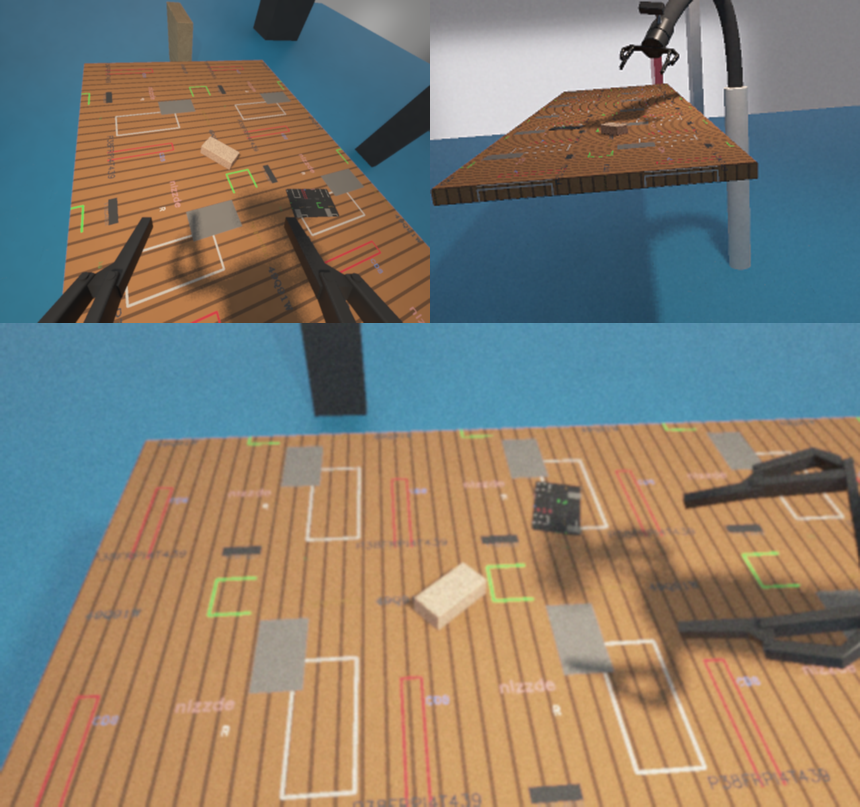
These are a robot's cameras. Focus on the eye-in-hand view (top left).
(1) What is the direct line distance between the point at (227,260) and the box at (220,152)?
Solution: Approx. 17.6 centimetres.
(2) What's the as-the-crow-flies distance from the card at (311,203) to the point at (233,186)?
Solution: Approx. 14.3 centimetres.
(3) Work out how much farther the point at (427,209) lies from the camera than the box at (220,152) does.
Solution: Approx. 94.4 centimetres.
